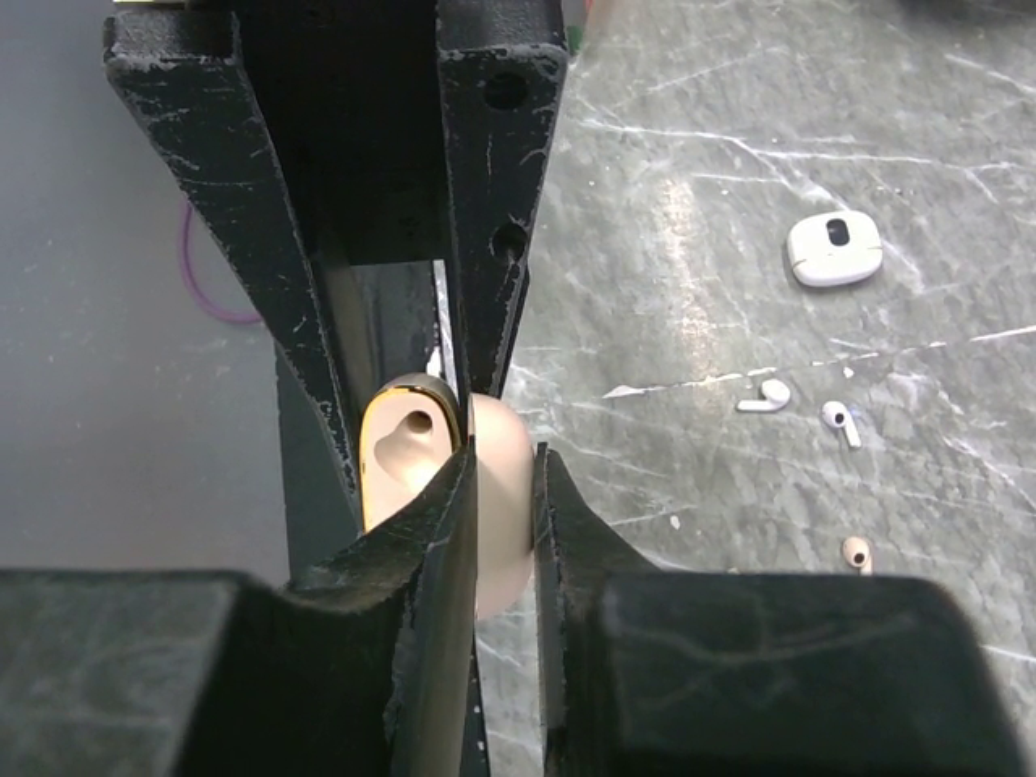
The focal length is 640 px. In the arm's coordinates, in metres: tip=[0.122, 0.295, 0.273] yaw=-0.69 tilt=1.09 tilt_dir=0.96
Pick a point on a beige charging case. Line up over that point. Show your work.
Beige charging case: pixel (411, 429)
Going straight down, the gripper lands at: (506, 464)
Offset right in the picture: about -0.023 m
Offset up in the picture: about 0.009 m
Picture right, in the arm's axes = (cos(yaw), sin(yaw)) = (cos(-0.69), sin(-0.69)) = (0.771, -0.637)
Picture up, in the arm's axes = (-sin(yaw), cos(yaw)) = (0.637, 0.771)
Move = offset right * picture right + offset up * picture up = -0.023 * (0.771, -0.637) + 0.009 * (0.637, 0.771) = (-0.012, 0.022) m
Goal = tip + move = (0.122, 0.295) + (-0.012, 0.022) = (0.110, 0.317) m
Length of the move = sqrt((-0.012)^2 + 0.022^2) = 0.025 m
Lined up before the move (within 0.02 m)? 0.025 >= 0.02, so no
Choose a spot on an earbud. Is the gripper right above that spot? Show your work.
Earbud: pixel (774, 392)
Going straight down, the gripper lands at: (506, 464)
Offset right in the picture: about 0.117 m
Offset up in the picture: about 0.066 m
Picture right, in the arm's axes = (cos(yaw), sin(yaw)) = (cos(-0.69), sin(-0.69)) = (0.771, -0.637)
Picture up, in the arm's axes = (-sin(yaw), cos(yaw)) = (0.637, 0.771)
Move = offset right * picture right + offset up * picture up = 0.117 * (0.771, -0.637) + 0.066 * (0.637, 0.771) = (0.132, -0.024) m
Goal = tip + move = (0.122, 0.295) + (0.132, -0.024) = (0.254, 0.271) m
Length of the move = sqrt(0.132^2 + (-0.024)^2) = 0.134 m
Lined up (within 0.02 m)? 0.134 >= 0.02, so no
